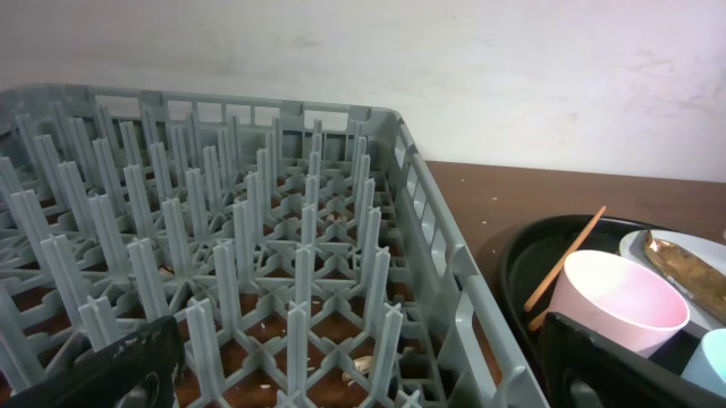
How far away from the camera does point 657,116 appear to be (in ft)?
2.031

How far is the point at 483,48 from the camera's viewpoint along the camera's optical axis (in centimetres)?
55.5

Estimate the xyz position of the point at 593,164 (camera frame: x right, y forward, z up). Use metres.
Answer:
(0.413, 0.659, 0.072)

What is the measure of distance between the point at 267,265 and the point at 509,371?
0.232 meters

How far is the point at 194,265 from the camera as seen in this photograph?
333 mm

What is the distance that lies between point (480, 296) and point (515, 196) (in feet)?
1.245

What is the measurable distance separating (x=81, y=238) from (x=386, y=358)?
1.051 ft

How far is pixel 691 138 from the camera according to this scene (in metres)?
0.642

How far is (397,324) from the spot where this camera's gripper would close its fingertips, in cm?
11.7

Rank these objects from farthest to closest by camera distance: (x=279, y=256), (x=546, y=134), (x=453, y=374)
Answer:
(x=546, y=134) → (x=279, y=256) → (x=453, y=374)

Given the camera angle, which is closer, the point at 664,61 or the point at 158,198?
the point at 158,198

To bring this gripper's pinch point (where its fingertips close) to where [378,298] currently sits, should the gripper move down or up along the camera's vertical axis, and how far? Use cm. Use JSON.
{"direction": "down", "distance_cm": 3.5}

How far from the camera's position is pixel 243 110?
52.4 centimetres

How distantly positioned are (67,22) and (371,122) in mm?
453

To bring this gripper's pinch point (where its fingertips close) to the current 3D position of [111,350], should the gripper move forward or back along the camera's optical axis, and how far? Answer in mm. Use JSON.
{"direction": "back", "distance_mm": 23}

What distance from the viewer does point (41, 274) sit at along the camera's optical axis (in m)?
0.310

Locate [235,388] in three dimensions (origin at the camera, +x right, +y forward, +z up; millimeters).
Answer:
(-88, 248, -125)

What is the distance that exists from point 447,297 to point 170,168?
0.424 meters

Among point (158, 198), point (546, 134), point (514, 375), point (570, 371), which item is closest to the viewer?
point (570, 371)

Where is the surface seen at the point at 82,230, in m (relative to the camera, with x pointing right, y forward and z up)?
(-0.276, 0.356, -0.025)

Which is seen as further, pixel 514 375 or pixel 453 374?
pixel 453 374

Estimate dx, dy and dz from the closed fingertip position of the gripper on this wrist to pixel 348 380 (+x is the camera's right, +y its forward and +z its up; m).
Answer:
(-0.010, 0.169, -0.092)

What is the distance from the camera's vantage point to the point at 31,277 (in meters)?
0.308

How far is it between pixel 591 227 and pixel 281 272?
37.6 centimetres

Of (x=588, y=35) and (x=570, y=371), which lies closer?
(x=570, y=371)

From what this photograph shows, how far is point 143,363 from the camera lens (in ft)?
0.259

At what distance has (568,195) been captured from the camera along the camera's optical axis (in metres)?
0.575
